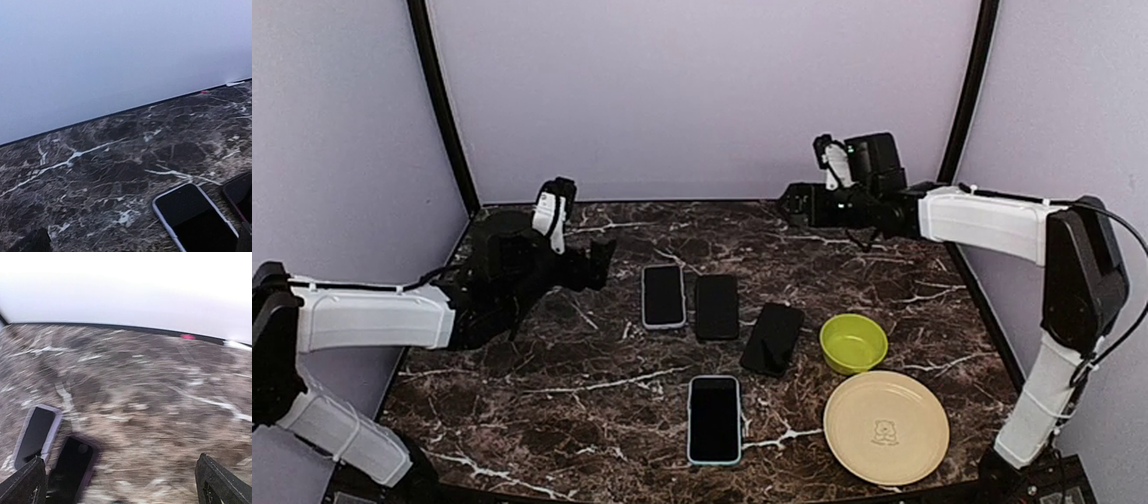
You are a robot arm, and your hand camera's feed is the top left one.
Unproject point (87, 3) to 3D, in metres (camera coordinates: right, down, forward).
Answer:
(-0.073, -0.227, 0.380)

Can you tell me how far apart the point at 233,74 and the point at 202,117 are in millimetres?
224

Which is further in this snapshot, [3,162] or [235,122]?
[235,122]

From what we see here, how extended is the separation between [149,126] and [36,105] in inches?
9.59

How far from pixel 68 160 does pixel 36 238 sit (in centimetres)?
33.6

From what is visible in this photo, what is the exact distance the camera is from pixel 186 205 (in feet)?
0.995

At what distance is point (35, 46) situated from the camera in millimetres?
396

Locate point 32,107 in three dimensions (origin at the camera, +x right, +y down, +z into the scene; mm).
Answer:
(-201, -39, 464)

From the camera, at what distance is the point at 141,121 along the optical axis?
0.483m

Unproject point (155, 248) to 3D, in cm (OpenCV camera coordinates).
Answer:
(3.7, 16.2, 27.1)

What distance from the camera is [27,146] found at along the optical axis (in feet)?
1.485

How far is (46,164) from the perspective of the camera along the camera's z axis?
409 millimetres

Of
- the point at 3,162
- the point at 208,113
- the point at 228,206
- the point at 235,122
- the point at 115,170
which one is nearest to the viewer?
the point at 228,206

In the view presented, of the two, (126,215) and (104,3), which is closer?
(126,215)

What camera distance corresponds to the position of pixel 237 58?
56.5cm

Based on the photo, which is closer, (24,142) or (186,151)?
(186,151)

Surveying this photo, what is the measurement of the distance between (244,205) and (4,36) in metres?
0.492

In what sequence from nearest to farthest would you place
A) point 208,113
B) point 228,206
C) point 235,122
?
point 228,206 → point 235,122 → point 208,113

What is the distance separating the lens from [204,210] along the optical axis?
29.2 cm

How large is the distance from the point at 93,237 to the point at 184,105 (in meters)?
0.348

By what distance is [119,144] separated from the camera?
434 mm

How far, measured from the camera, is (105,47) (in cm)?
44.2

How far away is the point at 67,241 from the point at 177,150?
24.2cm
